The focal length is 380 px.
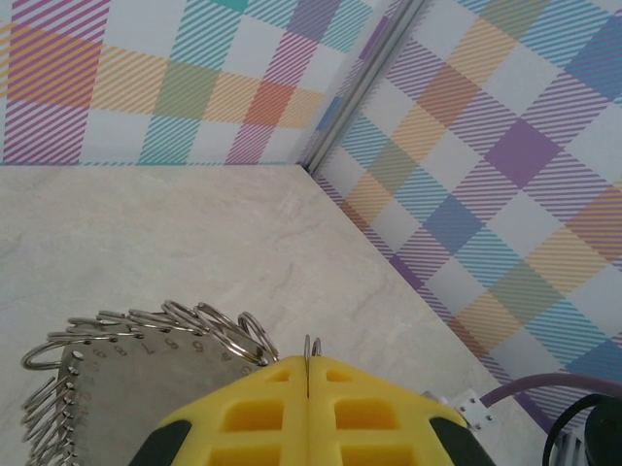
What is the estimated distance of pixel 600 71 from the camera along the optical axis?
574mm

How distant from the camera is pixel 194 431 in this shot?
0.061 metres

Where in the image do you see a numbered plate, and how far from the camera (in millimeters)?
[116,374], 139 millimeters

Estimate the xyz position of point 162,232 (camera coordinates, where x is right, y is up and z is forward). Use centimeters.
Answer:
(-19.2, 0.2, 51.3)

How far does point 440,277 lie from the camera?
0.778 m

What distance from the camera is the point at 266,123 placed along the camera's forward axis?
74.2cm

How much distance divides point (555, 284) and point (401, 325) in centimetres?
27.7

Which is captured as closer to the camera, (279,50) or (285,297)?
(285,297)

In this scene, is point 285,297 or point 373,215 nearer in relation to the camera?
point 285,297

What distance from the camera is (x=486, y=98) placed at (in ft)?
2.233

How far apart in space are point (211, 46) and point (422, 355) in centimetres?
56.7

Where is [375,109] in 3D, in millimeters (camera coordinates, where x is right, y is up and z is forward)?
(152, 270, 823)

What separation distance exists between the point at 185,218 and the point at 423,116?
50.4 cm

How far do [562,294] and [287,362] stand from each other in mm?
715

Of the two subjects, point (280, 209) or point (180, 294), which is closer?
point (180, 294)

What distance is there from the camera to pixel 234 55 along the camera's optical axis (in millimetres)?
581

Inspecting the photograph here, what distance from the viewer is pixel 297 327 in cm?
51.3

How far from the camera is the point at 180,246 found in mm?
512
